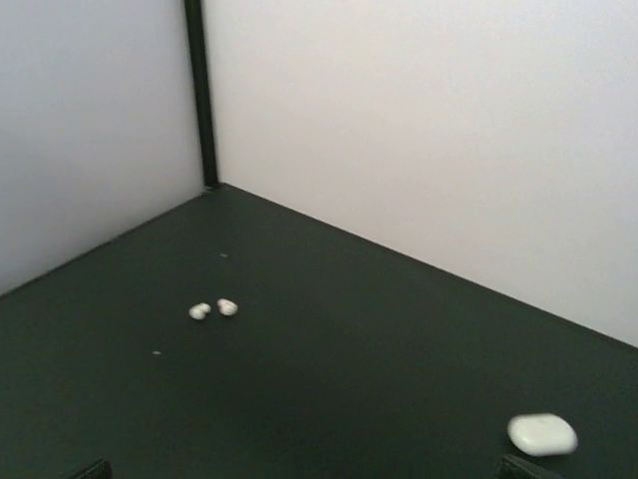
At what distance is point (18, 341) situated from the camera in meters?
0.556

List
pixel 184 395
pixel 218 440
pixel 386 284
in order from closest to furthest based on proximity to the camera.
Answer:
pixel 218 440 → pixel 184 395 → pixel 386 284

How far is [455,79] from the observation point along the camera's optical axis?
59.9 cm

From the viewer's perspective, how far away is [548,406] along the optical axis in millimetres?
524

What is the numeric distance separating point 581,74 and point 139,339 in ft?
2.103

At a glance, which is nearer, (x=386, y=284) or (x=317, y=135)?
(x=386, y=284)

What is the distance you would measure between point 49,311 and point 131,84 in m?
0.414

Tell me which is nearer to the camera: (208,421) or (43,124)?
(208,421)

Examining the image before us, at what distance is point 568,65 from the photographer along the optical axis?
0.519 metres

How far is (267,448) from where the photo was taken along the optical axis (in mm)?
457

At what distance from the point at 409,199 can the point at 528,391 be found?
12.95 inches

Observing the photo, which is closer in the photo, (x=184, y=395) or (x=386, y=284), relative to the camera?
(x=184, y=395)

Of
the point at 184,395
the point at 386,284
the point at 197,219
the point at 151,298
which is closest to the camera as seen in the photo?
the point at 184,395

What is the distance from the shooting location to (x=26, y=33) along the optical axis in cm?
58.6

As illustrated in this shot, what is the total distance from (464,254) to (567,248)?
14.6 cm

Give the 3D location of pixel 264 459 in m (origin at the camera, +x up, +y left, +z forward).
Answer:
(-0.231, 0.057, 0.447)

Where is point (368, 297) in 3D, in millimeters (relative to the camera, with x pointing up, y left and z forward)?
(-89, -74, 669)

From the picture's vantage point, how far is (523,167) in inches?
23.56

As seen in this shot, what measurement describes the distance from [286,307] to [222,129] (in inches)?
18.12

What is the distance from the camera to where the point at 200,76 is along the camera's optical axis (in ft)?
2.808

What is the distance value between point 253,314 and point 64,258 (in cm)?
39.3

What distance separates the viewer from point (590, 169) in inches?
21.83

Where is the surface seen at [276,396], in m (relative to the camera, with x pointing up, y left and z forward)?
(-0.187, 0.051, 0.511)
